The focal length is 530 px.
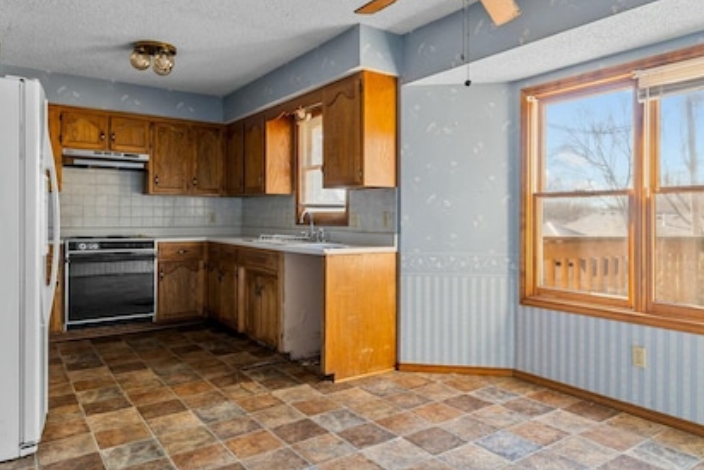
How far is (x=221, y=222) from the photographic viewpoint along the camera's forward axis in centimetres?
614

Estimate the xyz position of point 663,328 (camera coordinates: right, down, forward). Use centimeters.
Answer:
(168, 50, 280)

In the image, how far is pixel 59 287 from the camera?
482 centimetres

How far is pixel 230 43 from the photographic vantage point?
3995 millimetres

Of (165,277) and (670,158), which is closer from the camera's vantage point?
(670,158)

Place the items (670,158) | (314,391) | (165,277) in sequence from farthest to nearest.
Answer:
1. (165,277)
2. (314,391)
3. (670,158)

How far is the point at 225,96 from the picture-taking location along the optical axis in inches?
230

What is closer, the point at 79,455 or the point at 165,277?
the point at 79,455

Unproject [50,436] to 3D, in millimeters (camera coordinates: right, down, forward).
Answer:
(-1516, 1009, 2792)

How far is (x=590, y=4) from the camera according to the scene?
2534 mm

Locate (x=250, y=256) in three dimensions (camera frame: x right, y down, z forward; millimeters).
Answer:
(-844, 171, 4510)

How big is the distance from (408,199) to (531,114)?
3.40 ft

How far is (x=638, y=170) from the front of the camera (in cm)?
296

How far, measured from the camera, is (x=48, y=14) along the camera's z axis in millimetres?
3448

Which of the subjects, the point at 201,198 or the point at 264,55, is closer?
the point at 264,55

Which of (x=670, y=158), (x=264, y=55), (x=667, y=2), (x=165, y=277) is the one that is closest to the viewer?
(x=667, y=2)

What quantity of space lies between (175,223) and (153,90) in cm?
143

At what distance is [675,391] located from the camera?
2769mm

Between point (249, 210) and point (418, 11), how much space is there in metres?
3.35

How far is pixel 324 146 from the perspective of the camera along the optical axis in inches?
163

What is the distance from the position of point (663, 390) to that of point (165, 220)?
15.9ft

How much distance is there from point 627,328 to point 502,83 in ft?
5.86

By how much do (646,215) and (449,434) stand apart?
1.65 m
